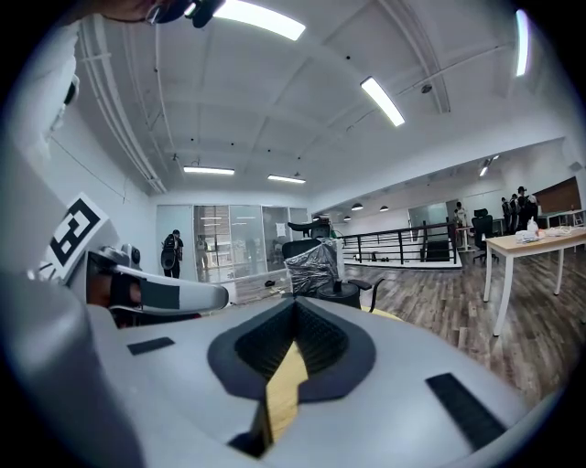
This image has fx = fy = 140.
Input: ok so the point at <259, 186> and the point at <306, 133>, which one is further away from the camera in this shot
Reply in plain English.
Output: The point at <259, 186> is more distant.
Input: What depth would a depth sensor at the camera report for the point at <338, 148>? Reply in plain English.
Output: 386 cm, roughly.
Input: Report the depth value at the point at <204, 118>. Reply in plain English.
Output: Maybe 229 cm.
